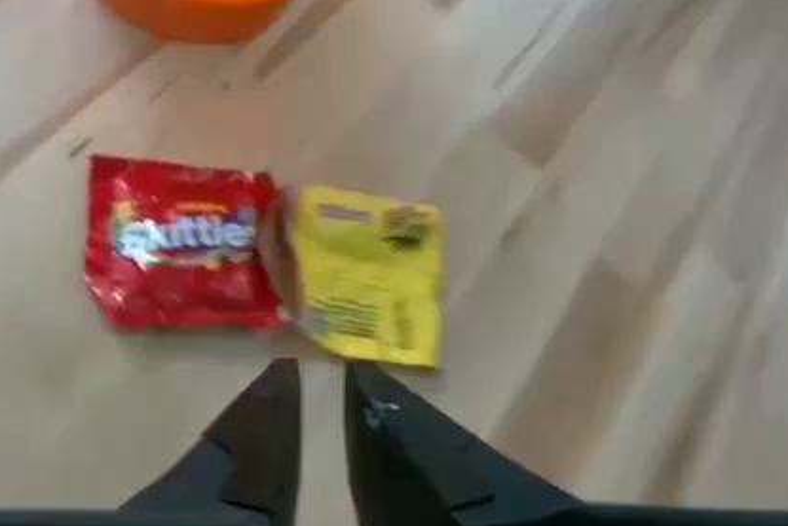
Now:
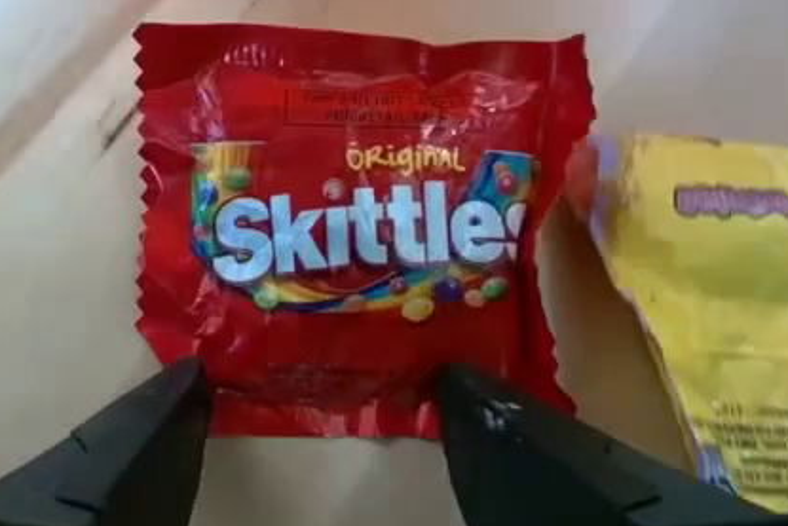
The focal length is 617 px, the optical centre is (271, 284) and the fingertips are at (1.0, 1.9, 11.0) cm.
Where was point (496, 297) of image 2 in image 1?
[244, 260]
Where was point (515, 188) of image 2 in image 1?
[249, 219]
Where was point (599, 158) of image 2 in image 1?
[293, 191]
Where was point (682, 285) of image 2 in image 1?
[320, 245]
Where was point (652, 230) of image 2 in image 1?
[309, 221]
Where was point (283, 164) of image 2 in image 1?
[152, 209]
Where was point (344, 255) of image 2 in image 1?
[178, 242]
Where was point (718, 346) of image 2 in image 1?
[333, 272]
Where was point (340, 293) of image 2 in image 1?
[177, 258]
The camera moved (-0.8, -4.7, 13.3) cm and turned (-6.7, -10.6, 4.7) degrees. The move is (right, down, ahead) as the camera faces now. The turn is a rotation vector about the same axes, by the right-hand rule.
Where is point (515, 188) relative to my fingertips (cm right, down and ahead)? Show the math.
In image 1: (249, 219)
Lens distortion: small
With the camera's turn undone = (249, 219) rotated by (6.7, 10.6, -4.7) degrees = (356, 141)
Shift in x = 356 - 515 = -159 px
Pixels from centre = 356 - 271 = 85 px
Depth = (focal length * move right - pixels from centre * move ahead) / shift = (617 * (-0.8) - 85 * 13.3) / (-159) = (-493.6 - 1130.5) / (-159) = -1624.1 / (-159) = 10.2 cm
Right of the camera = (x - centre x) * depth / focal length = (515 - 271) * 10.2 / 617 = 4.0 cm
Down from the camera = (y - centre y) * depth / focal length = (188 - 284) * 10.2 / 617 = -1.6 cm
Offset = (right, down, depth) - fingertips = (4.0, -1.6, 10.2) - (1.0, 1.9, 11.0) = (3.0, -3.5, -0.8) cm
Is that point where the fingertips would close? no
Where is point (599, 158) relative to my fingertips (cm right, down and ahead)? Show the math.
In image 1: (293, 191)
Lens distortion: small
With the camera's turn undone = (293, 191) rotated by (6.7, 10.6, -4.7) degrees = (400, 106)
Shift in x = 400 - 599 = -199 px
Pixels from centre = 400 - 271 = 129 px
Depth = (focal length * move right - pixels from centre * move ahead) / shift = (617 * (-0.8) - 129 * 13.3) / (-199) = (-493.6 - 1715.7) / (-199) = -2209.3 / (-199) = 11.1 cm
Right of the camera = (x - centre x) * depth / focal length = (599 - 271) * 11.1 / 617 = 5.9 cm
Down from the camera = (y - centre y) * depth / focal length = (158 - 284) * 11.1 / 617 = -2.3 cm
Offset = (right, down, depth) - fingertips = (5.9, -2.3, 11.1) - (1.0, 1.9, 11.0) = (4.9, -4.2, 0.1) cm
Is that point where the fingertips would close? no
